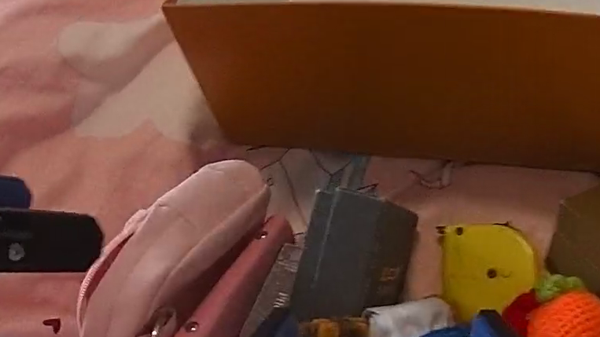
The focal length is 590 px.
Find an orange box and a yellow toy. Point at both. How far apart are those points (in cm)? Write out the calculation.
Orange box: at (305, 20), depth ≈ 27.3 cm
Yellow toy: at (488, 261), depth ≈ 29.8 cm
Offset across the image ≈ 14.9 cm
Depth offset = 29.8 - 27.3 = 2.5 cm
Total distance = √(offset across the image² + depth offset²) = √(14.9² + 2.5²) = 15.1 cm
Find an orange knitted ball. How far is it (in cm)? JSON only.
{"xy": [576, 318], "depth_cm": 23.8}
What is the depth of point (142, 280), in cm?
22.7
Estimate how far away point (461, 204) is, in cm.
33.6
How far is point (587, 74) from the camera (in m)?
0.267
